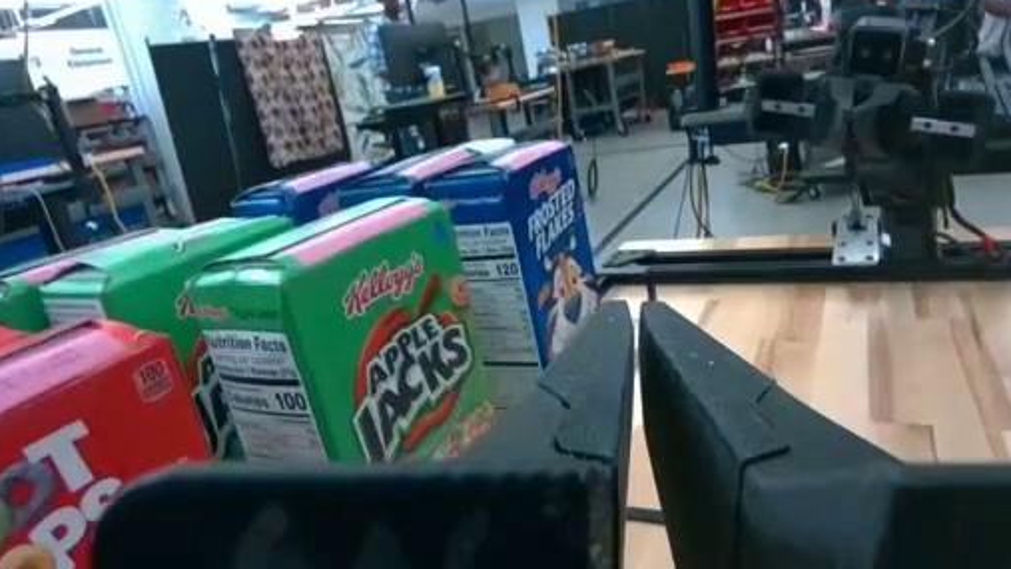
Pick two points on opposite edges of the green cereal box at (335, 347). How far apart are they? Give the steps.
True span ≈ 8.0 cm
Opposite edges: (221, 376), (464, 315)
Span in the image = √((464 - 221)² + (376 - 315)²) = 251 px
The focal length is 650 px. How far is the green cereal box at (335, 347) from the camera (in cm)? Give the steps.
Depth = focal length · true span / span in the image = 650 · 8.0 / 251 = 20.7 cm
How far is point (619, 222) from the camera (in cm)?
428.1
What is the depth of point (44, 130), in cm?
280.6
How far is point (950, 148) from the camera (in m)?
0.527
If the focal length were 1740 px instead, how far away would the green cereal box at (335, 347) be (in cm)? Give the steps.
Depth = focal length · true span / span in the image = 1740 · 8.0 / 251 = 55.5 cm
